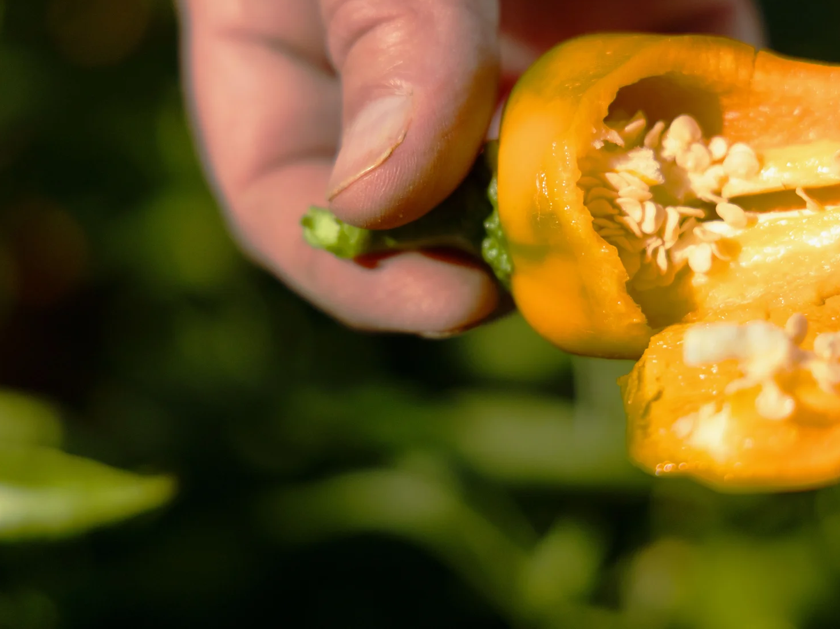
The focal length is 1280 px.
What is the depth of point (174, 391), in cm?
31.7
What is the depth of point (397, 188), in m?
0.200
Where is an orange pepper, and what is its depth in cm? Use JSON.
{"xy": [795, 144], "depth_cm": 21.2}
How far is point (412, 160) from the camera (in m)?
0.198
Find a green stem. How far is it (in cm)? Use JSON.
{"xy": [430, 230], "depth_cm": 22.2}
